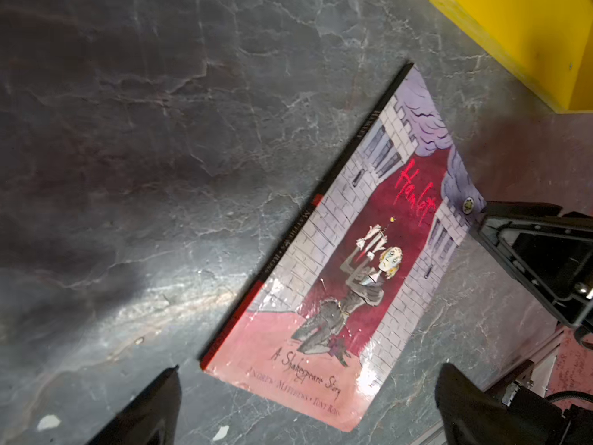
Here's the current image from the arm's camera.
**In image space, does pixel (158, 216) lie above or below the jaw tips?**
above

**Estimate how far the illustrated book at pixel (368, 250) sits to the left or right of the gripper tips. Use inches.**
right: 1.6 inches

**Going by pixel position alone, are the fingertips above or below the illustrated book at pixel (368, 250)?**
below

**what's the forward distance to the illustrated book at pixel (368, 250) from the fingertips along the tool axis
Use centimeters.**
9.8 centimeters

